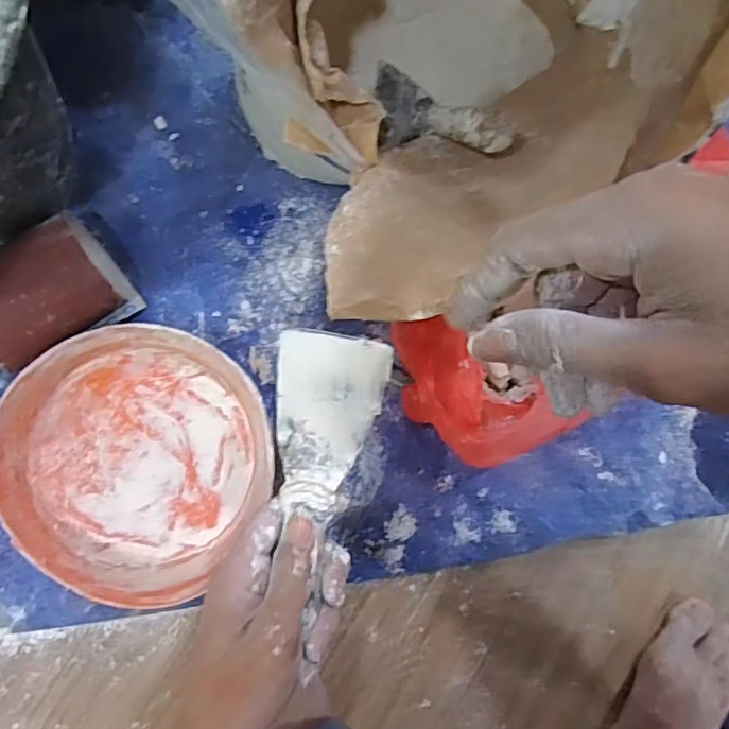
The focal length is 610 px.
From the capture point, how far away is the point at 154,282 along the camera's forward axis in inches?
20.22

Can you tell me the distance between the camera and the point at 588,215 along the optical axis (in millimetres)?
189

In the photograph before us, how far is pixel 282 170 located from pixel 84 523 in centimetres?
34.7

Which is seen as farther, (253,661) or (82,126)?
(82,126)

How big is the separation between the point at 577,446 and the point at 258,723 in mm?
357

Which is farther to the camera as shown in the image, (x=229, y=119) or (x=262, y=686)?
(x=229, y=119)

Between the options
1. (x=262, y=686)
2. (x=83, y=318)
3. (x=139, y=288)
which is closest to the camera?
(x=262, y=686)

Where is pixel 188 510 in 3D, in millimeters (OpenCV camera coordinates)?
(-149, 123, 503)

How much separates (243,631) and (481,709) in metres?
0.321

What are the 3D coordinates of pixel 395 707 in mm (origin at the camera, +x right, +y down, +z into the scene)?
(26, 296, 520)

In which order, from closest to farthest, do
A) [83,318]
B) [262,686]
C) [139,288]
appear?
[262,686] → [83,318] → [139,288]

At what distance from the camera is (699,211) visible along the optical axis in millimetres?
175

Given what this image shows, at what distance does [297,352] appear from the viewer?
0.331 m

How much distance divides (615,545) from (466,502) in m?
0.155

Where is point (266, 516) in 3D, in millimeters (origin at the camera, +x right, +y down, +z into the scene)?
(-56, 86, 340)

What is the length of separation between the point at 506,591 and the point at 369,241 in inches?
13.80

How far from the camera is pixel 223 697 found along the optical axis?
293 mm

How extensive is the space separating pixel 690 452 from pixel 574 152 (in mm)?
309

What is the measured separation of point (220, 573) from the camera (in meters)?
0.321

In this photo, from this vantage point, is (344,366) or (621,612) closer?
(344,366)

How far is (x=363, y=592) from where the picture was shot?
0.529 m

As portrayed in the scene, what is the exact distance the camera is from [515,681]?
1.757ft

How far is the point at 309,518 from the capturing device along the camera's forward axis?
32.4 cm
